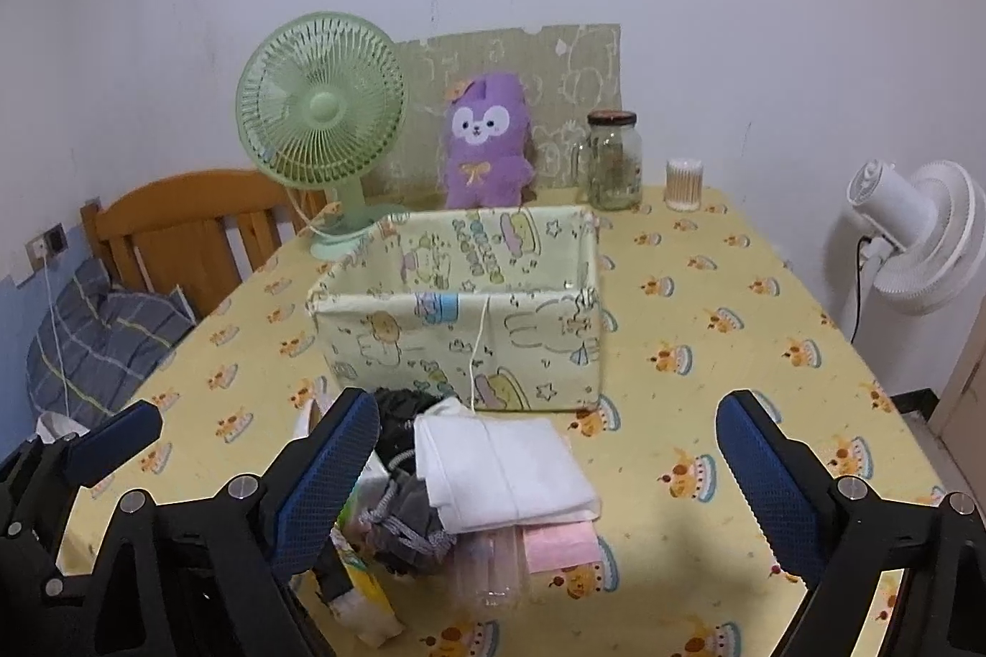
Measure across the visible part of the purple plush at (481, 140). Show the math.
Actual span ≈ 12.4 cm
Edges: (446, 142), (526, 138)
Span in the image = √((526 - 446)² + (142 - 138)²) = 80 px
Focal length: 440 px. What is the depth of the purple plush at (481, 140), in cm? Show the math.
Distance from the camera = focal length × actual span / span in the image = 440 × 12.4 / 80 = 68.2 cm
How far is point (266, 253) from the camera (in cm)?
80.6
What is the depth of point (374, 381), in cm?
29.3
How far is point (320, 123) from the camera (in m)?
0.44
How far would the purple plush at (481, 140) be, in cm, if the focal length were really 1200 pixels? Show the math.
Distance from the camera = focal length × actual span / span in the image = 1200 × 12.4 / 80 = 186.0 cm
